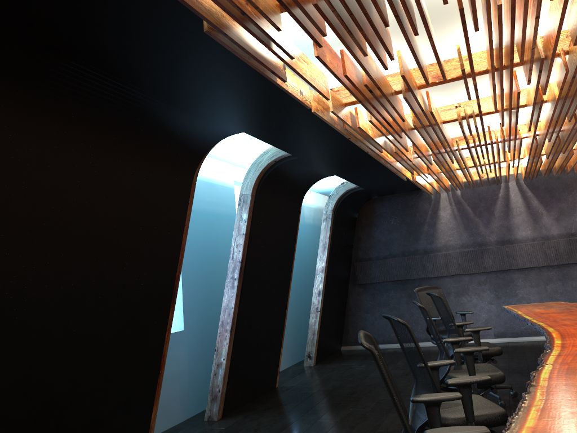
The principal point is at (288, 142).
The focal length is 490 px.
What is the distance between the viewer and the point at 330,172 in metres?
7.45

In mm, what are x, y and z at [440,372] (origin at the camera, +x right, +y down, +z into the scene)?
(1389, 2108, 4519)

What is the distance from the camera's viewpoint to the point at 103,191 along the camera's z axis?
404 cm

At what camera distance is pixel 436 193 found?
10278mm

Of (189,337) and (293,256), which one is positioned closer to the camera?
(189,337)

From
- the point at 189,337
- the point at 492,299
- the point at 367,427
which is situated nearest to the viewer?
the point at 367,427

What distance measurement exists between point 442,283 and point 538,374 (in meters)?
7.05

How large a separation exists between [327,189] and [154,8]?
31.8 ft

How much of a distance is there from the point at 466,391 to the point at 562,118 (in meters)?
3.46

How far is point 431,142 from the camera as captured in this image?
6.15m

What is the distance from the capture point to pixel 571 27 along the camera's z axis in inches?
134

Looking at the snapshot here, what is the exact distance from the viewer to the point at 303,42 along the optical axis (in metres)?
4.39

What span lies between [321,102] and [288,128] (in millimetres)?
666

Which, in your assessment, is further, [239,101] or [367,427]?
[367,427]

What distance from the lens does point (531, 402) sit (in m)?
2.54

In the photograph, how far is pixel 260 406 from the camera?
6.40 m

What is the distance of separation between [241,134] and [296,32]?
9.55 ft

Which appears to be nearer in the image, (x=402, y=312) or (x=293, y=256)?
(x=293, y=256)

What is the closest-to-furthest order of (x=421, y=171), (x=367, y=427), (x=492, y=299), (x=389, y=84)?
(x=389, y=84), (x=367, y=427), (x=421, y=171), (x=492, y=299)

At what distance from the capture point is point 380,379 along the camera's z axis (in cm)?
728

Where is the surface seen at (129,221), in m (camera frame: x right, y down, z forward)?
(-1.40, 0.69, 4.34)

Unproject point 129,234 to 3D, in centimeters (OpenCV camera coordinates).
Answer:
(-140, 81, 435)

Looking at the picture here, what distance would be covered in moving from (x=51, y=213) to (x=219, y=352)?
339 cm
